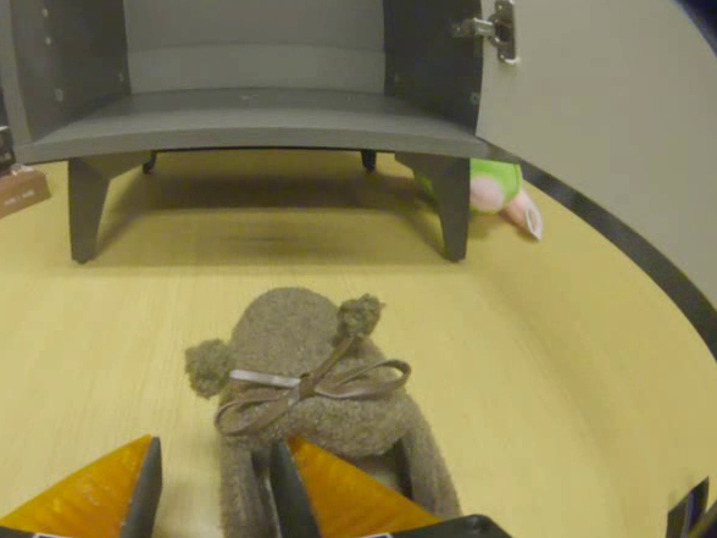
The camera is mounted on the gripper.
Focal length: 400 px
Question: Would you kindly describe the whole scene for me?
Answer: A small cabinet on legs stands open on a pale yellow wood-look surface, with its hinged door swung out to the right. A fuzzy brown soft toy with a ribbon bow lies in front of it, between and beyond the orange-and-black gripper fingers. Part of a green and pink soft item shows behind the cabinet's right front leg.

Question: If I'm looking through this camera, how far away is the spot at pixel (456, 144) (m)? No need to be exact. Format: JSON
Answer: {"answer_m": 0.27}

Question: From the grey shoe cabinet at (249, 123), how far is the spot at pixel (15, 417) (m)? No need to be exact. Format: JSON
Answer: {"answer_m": 0.26}

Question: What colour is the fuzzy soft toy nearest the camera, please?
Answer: Greyish brown

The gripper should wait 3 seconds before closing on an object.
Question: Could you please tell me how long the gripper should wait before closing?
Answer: The gripper should wait 3 seconds before closing.

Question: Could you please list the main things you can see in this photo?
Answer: Cabinet, plush toys, hinge, gripper fingers, table

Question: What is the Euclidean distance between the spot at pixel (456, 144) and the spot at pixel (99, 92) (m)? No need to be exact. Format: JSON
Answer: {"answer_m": 0.35}

